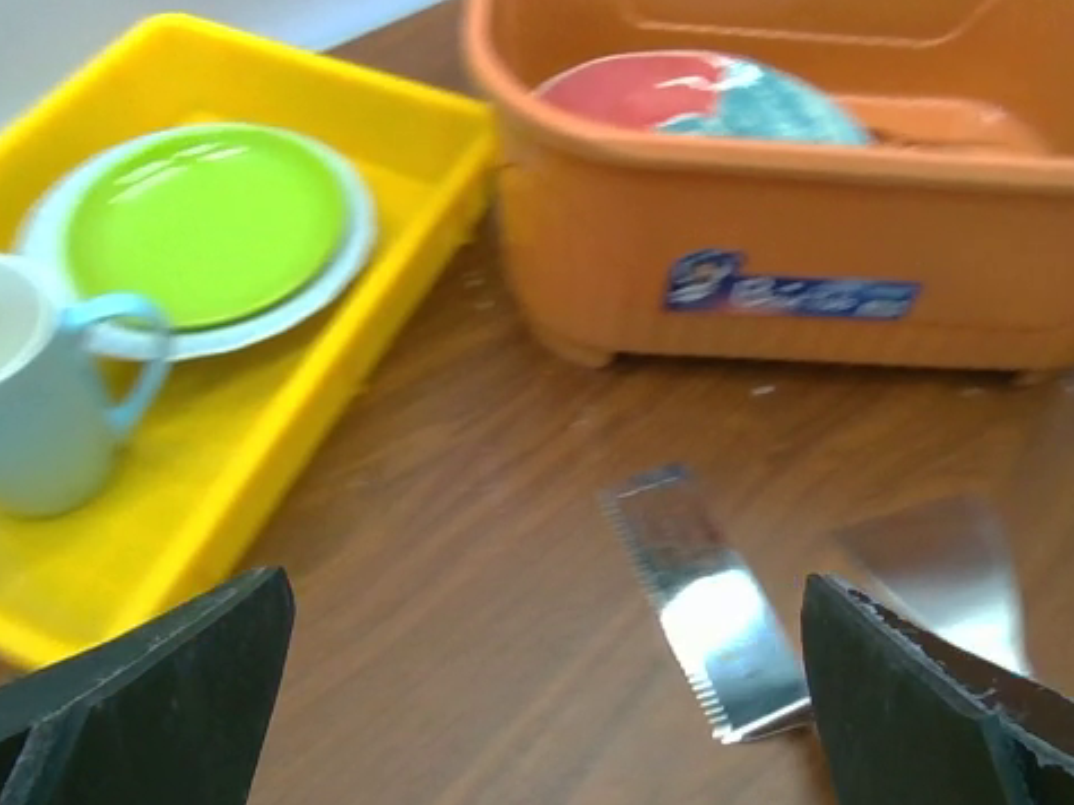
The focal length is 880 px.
Taking depth into account, the yellow tray seen at [21, 589] and the pale-blue handle seen at [116, 306] are 14 centimetres apart.
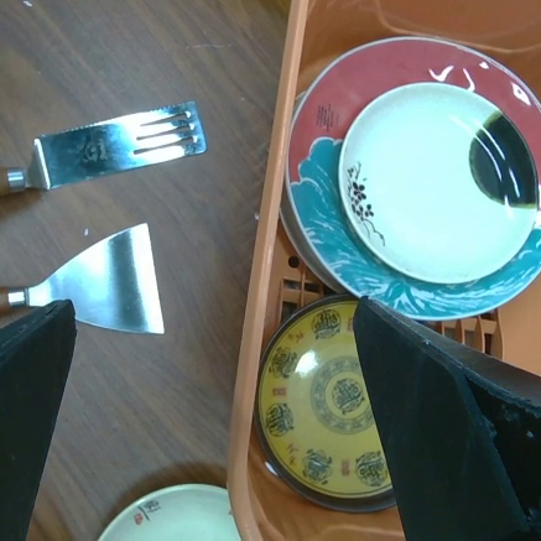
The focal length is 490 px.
Taking depth into account, the yellow patterned plate seen at [313, 416] and the cream plate seen at [440, 182] are 20 centimetres apart.
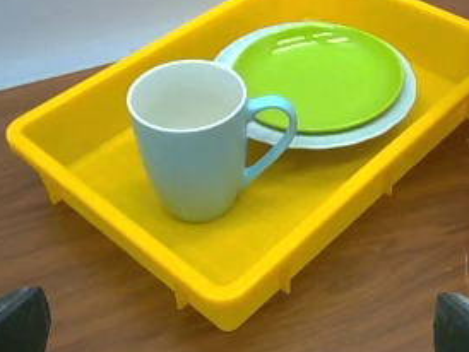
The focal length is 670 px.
Taking depth into account, the lime green plate seen at [341, 74] and the white mug seen at [189, 106] are 16 centimetres apart.
